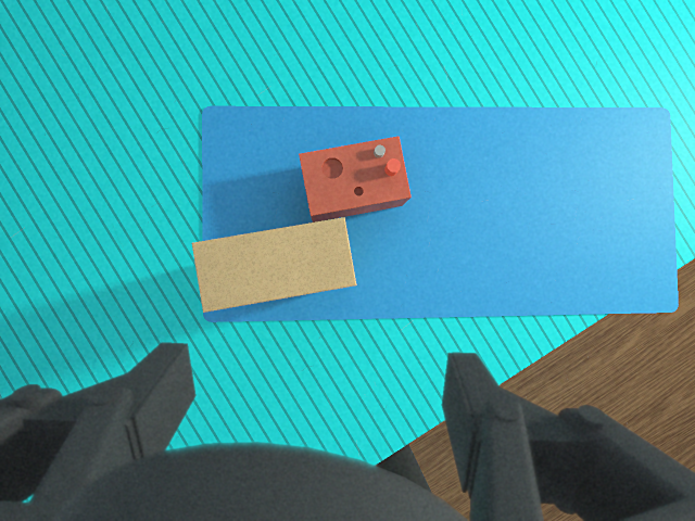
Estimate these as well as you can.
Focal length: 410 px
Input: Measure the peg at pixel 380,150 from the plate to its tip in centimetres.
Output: 0.9 cm
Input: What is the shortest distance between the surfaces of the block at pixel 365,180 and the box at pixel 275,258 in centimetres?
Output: 1.9 cm
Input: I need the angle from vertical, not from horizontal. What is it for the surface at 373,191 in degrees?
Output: 90 deg
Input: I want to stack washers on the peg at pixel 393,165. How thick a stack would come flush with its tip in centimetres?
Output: 1.6 cm
